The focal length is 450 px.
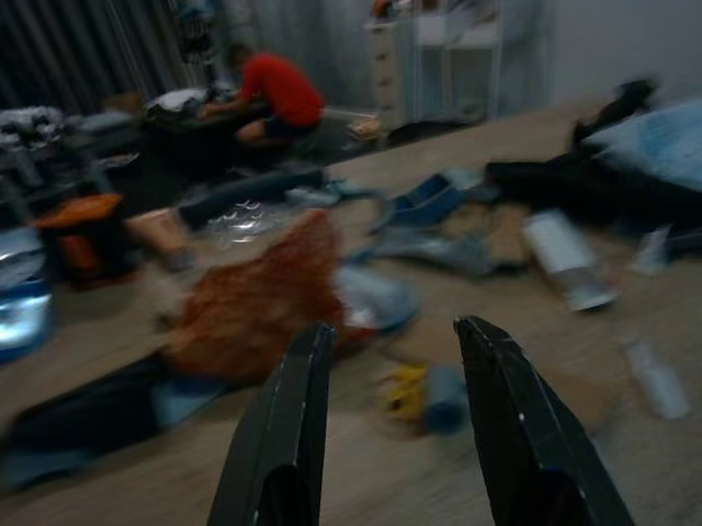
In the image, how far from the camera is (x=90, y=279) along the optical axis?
0.49 m

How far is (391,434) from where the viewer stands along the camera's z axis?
0.28 meters

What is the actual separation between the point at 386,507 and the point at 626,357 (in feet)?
0.61

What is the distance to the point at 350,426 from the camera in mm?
293

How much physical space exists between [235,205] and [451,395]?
1.342 feet

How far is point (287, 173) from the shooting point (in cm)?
60.1

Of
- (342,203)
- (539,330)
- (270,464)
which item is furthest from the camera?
(342,203)

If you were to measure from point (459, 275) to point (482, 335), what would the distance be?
12.58 inches

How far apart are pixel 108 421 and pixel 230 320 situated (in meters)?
0.10

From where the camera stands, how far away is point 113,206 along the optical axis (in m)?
0.48

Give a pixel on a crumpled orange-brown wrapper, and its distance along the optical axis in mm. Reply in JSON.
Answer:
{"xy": [259, 313], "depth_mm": 329}

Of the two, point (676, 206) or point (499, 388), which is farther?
point (676, 206)

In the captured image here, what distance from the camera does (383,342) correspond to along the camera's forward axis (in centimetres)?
35.1

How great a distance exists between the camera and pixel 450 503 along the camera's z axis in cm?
24.1

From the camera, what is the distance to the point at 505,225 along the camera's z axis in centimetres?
45.3

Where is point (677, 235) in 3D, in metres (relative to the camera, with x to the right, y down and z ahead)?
(0.275, -0.026, 0.383)

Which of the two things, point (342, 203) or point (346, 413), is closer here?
point (346, 413)

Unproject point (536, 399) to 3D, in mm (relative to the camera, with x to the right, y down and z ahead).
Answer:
(31, 23, 77)
